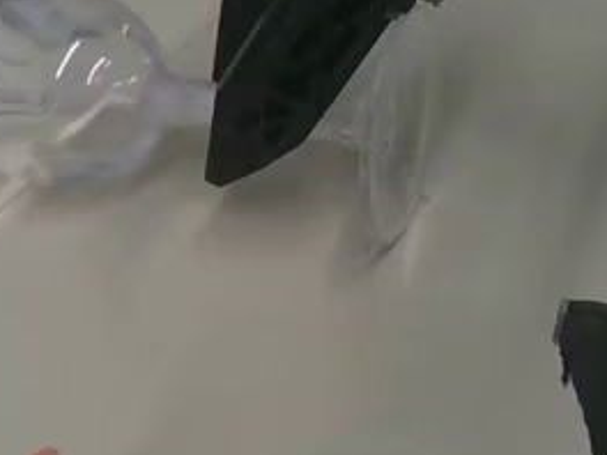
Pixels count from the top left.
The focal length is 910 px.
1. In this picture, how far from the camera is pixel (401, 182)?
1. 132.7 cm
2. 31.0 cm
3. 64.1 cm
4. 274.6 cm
2.
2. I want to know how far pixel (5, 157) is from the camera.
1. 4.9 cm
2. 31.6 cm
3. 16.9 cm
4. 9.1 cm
2.
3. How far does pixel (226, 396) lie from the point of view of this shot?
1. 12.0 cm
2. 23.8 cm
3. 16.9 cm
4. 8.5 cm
2.
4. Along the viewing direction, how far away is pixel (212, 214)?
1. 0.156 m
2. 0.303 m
2.
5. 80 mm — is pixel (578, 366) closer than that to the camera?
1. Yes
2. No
2.
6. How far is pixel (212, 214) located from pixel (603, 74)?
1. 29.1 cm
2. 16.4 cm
2.
